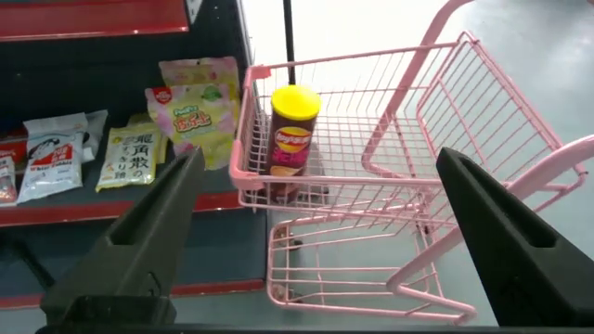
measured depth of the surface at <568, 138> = 157.7 cm
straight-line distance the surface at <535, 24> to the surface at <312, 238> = 259.4 cm
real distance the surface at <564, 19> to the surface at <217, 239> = 309.7 cm
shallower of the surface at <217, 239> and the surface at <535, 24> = The surface at <217, 239>
